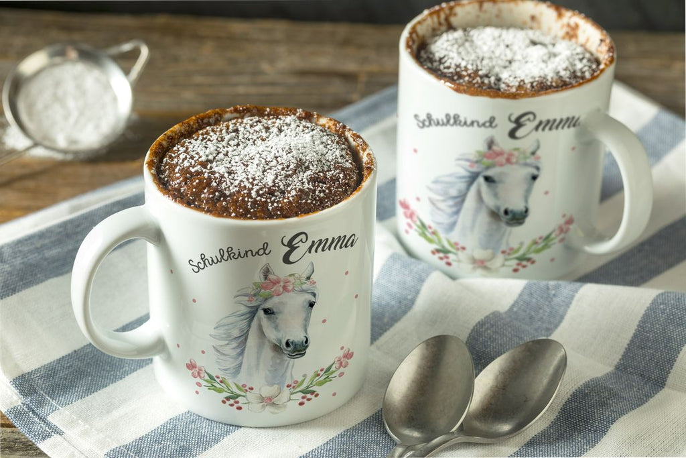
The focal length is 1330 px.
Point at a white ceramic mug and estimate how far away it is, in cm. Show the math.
Location: (244, 296)
Edge pixels: (74, 263), (368, 324)
Apparent size = √((368 - 74)² + (324 - 263)²) = 300 px
True size ≈ 10.8 cm
Depth = focal length × true size / apparent size = 1330 × 10.8 / 300 = 47.9 cm
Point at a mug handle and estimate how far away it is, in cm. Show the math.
Location: (86, 273)
Edge pixels: (111, 216), (116, 355)
Apparent size = √((116 - 111)² + (355 - 216)²) = 139 px
True size ≈ 5.0 cm
Depth = focal length × true size / apparent size = 1330 × 5.0 / 139 = 47.8 cm
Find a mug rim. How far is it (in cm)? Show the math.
Location: (256, 111)
Edge pixels: (145, 156), (376, 161)
Apparent size = √((376 - 145)² + (161 - 156)²) = 231 px
True size ≈ 8.6 cm
Depth = focal length × true size / apparent size = 1330 × 8.6 / 231 = 49.5 cm
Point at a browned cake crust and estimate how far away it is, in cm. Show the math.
Location: (260, 164)
Edge pixels: (149, 168), (362, 160)
Apparent size = √((362 - 149)² + (168 - 160)²) = 213 px
True size ≈ 7.7 cm
Depth = focal length × true size / apparent size = 1330 × 7.7 / 213 = 48.1 cm
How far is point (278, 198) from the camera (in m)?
0.47
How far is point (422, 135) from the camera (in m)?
0.57
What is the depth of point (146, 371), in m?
0.53
